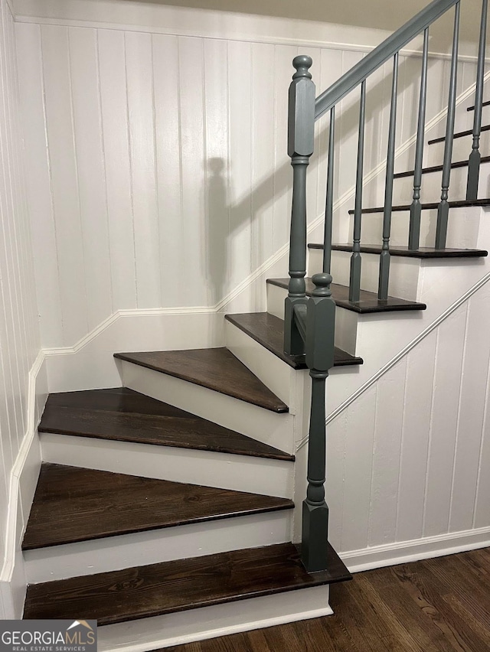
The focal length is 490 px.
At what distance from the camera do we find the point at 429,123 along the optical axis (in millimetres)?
2738

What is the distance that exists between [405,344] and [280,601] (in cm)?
101

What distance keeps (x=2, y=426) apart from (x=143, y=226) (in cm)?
130

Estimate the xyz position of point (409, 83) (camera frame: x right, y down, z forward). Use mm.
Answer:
(904, -1328, 2664)

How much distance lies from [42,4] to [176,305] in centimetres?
146

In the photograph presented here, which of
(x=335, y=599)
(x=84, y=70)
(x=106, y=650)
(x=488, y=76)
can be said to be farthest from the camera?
(x=488, y=76)

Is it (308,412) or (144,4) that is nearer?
(308,412)

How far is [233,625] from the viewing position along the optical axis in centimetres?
164

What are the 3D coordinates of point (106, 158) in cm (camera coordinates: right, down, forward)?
(-66, -80, 232)

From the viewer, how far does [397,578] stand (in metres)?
1.93

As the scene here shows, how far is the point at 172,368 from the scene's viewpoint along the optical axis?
2.23 m

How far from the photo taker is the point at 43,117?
2209 millimetres

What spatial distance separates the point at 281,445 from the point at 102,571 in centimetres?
75

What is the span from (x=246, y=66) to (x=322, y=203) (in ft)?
2.57

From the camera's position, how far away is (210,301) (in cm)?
259

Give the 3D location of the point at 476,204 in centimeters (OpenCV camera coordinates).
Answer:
(88, -46, 184)

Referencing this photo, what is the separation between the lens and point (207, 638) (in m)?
1.61

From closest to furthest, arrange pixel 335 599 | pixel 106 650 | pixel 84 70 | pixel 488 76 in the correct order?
pixel 106 650
pixel 335 599
pixel 84 70
pixel 488 76

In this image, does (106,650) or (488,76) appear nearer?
(106,650)

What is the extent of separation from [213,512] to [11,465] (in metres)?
0.69

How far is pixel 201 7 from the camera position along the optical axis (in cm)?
230

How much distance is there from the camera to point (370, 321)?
1767 millimetres
